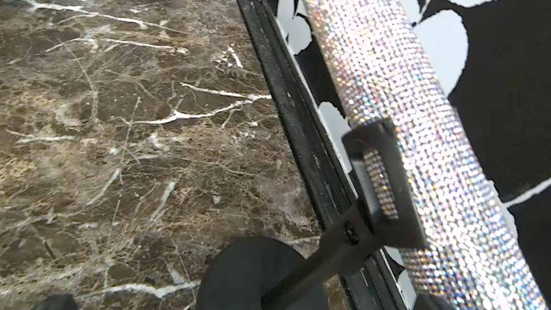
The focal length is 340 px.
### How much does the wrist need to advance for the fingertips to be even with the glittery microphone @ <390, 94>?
approx. 62 millimeters

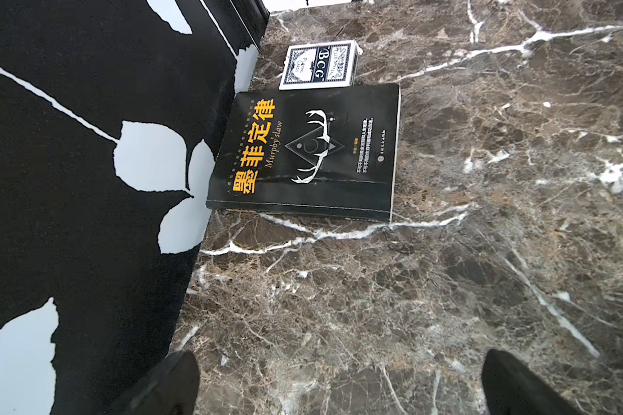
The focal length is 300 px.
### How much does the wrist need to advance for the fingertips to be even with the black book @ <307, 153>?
approx. 249 millimeters

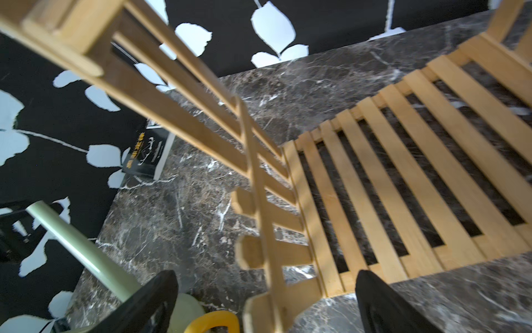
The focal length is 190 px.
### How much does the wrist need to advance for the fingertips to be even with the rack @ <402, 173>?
approx. 135 millimeters

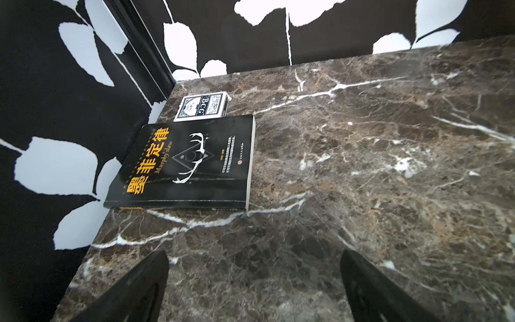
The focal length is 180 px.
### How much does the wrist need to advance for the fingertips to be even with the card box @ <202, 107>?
approx. 269 millimeters

